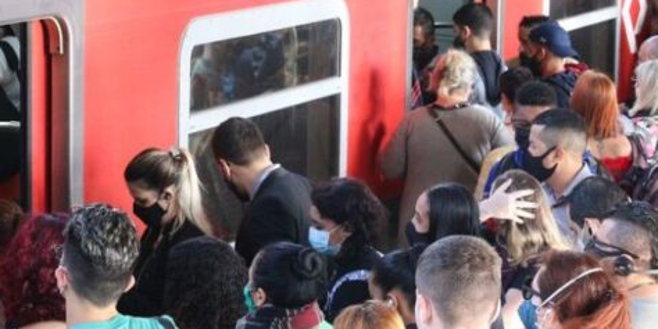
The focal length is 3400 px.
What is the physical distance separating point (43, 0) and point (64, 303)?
1.52 m

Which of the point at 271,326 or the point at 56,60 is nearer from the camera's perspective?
the point at 271,326

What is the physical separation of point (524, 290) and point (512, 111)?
4.86 m

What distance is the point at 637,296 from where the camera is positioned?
27.1ft

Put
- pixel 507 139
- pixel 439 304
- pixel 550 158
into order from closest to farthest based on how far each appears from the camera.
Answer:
pixel 439 304, pixel 550 158, pixel 507 139

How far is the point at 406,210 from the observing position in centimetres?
1383

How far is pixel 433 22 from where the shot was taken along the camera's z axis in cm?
1715

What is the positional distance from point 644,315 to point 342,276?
5.68 ft

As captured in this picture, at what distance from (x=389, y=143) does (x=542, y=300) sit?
6.13m

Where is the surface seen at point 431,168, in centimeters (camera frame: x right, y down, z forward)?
(41, 2, 1359)

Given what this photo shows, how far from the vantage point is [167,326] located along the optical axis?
746 cm

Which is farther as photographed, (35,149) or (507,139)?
(507,139)

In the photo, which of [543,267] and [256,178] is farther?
[256,178]

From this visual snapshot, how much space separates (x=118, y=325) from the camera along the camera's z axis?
726 cm

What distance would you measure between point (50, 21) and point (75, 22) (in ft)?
0.31

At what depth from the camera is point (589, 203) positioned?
1026cm

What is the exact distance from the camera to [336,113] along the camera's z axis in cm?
1309

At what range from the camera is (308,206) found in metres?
11.3

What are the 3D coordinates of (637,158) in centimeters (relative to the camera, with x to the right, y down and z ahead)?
(122, -2, 1342)

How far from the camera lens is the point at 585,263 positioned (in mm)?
7671

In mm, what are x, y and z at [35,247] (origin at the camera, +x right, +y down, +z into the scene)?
(-682, 193, 7899)

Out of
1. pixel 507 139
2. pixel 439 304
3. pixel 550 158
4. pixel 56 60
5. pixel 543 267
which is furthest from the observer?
pixel 507 139

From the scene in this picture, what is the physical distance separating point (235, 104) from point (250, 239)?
0.72 metres
